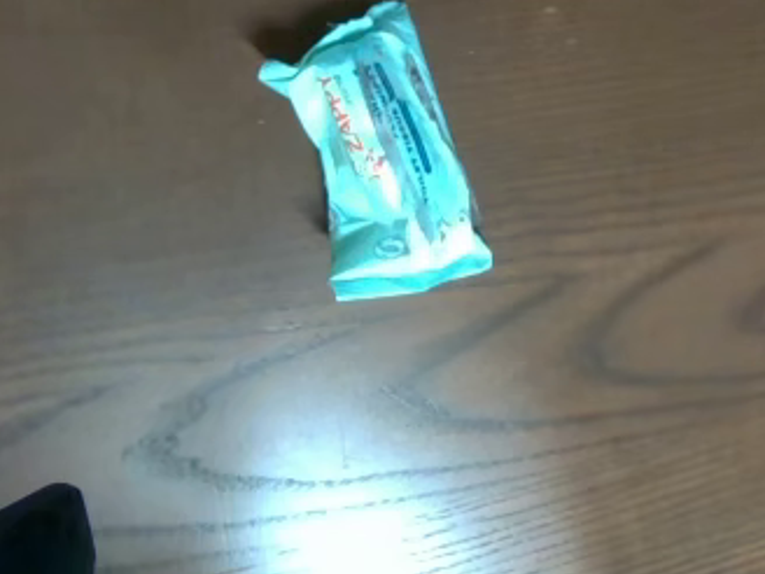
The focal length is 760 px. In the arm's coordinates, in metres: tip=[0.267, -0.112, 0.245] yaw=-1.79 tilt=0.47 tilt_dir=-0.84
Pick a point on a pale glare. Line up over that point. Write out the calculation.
Pale glare: pixel (311, 519)
Where the gripper would land: (280, 289)
Gap right in the image ≈ 0.013 m
Gap up in the image ≈ -0.110 m
Image right, in the arm's axes = (cos(yaw), sin(yaw)) = (cos(-1.79), sin(-1.79)) = (-0.217, -0.976)
Image up, in the arm's axes = (-sin(yaw), cos(yaw)) = (0.976, -0.217)
Move = gap right * image right + gap up * image up = 0.013 * (-0.217, -0.976) + (-0.110) * (0.976, -0.217) = (-0.110, 0.011) m
Target = tip + move = (0.267, -0.112) + (-0.110, 0.011) = (0.157, -0.101) m
Length of the move = sqrt((-0.110)^2 + 0.011^2) = 0.111 m
Already lined up (within 0.02 m)? 0.111 >= 0.02, so no
